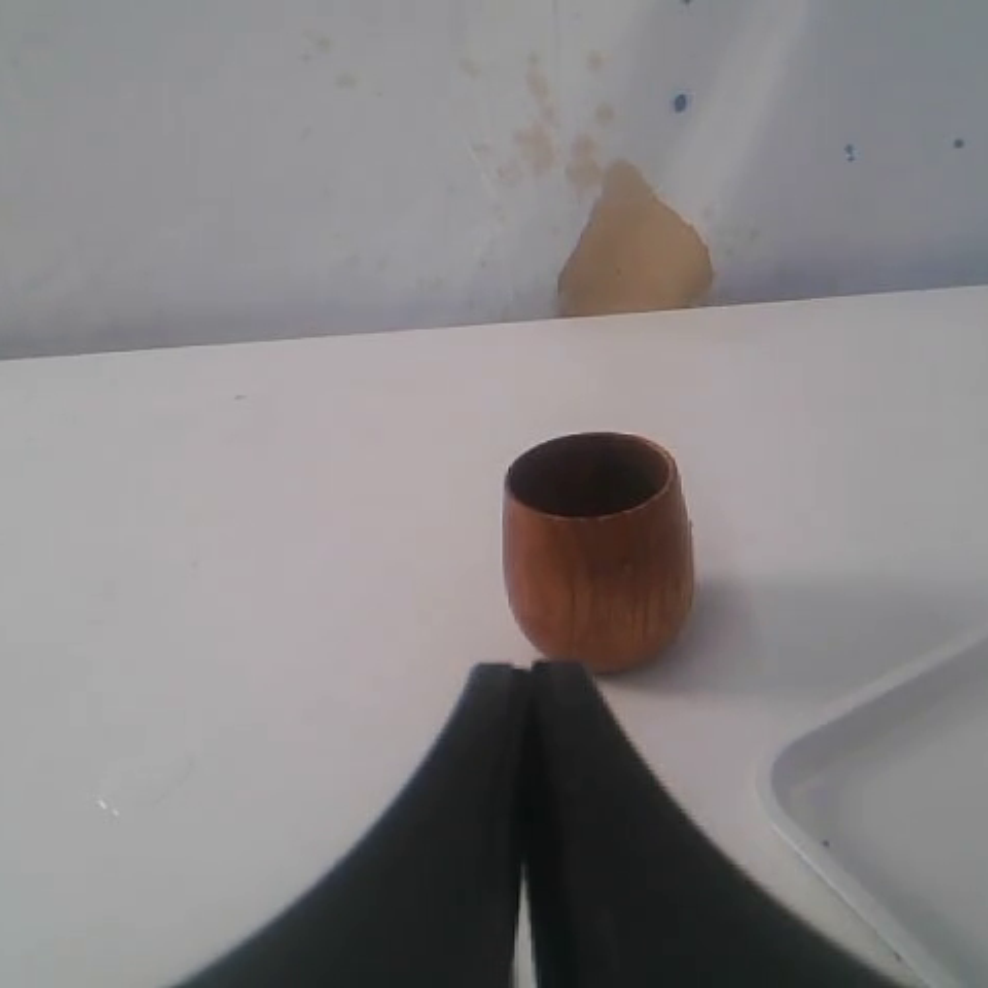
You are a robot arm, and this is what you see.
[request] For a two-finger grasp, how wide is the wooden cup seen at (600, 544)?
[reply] About 7.2 centimetres
